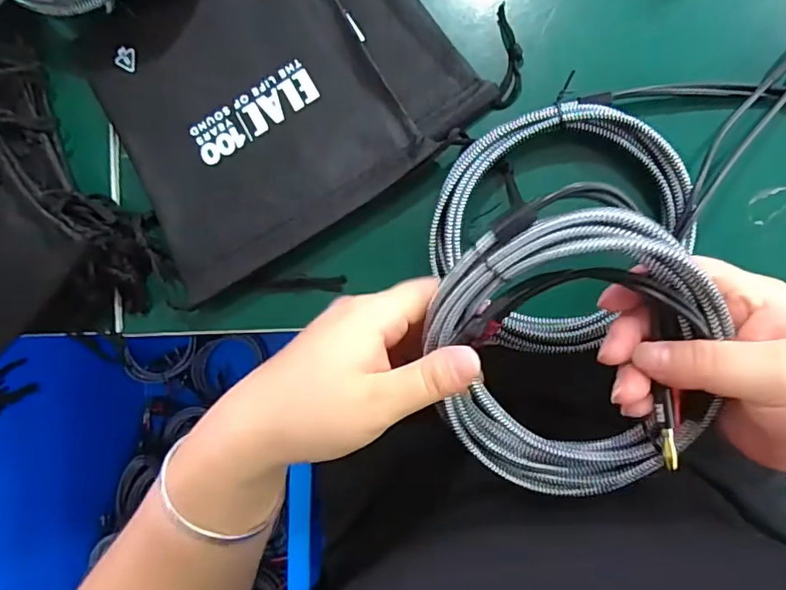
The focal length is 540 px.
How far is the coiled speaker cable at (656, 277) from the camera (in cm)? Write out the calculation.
Endpoints: (578, 184), (578, 497)
Actual size ~ 15.2 cm
Size in the image = 497 - 184 = 313 px
Depth = focal length * actual size / size in the image = 540 * 15.2 / 313 = 26.2 cm
